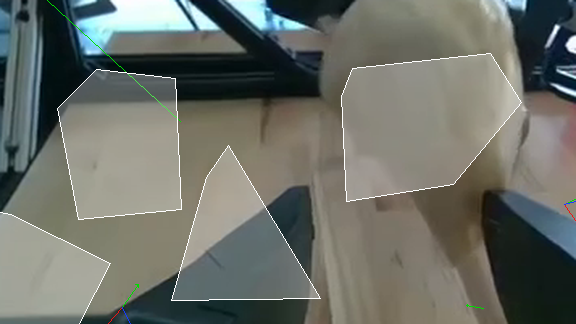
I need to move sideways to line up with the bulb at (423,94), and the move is 2 mm right.
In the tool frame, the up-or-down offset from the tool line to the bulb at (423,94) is 24 mm up.
